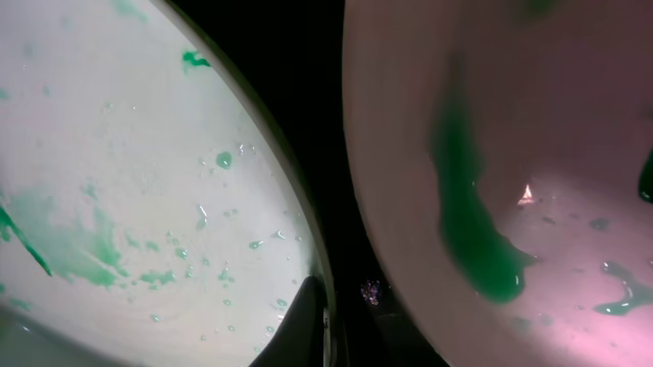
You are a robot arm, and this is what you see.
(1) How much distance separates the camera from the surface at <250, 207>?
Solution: I'd say 3.4 inches.
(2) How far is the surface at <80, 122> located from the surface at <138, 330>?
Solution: Roughly 3.4 inches.
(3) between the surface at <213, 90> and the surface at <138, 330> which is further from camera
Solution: The surface at <138, 330> lies farther out.
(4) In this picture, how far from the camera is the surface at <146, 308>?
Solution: That's 4.8 inches.
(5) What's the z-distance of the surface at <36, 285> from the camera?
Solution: Somewhere near 5.2 inches.
